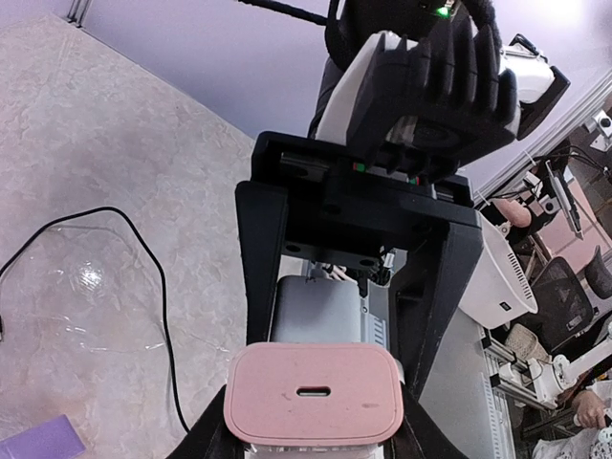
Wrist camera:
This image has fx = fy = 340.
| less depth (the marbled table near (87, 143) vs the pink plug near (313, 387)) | the pink plug |
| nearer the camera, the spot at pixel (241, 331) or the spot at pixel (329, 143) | the spot at pixel (329, 143) |
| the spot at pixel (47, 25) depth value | 43.8 cm |
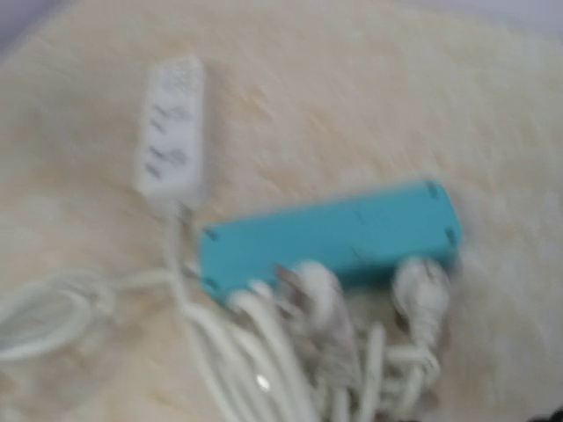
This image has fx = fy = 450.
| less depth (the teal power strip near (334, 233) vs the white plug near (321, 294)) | the white plug |
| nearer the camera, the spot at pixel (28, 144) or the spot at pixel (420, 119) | the spot at pixel (420, 119) |
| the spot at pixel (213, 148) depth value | 37.3 cm |
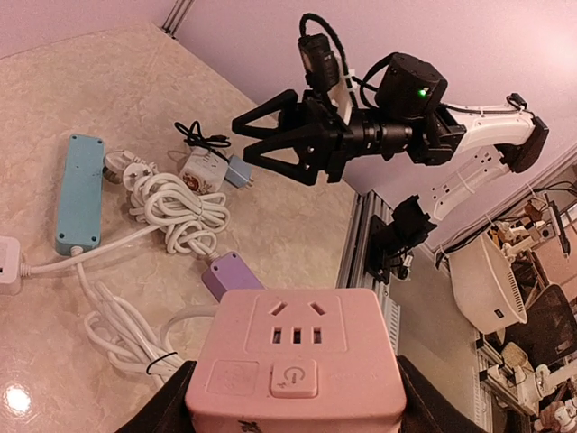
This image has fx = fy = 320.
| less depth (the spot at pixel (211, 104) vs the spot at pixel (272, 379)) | the spot at pixel (272, 379) |
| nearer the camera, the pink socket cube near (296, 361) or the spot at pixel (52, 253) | the pink socket cube near (296, 361) |
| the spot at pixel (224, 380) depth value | 7.8 cm |
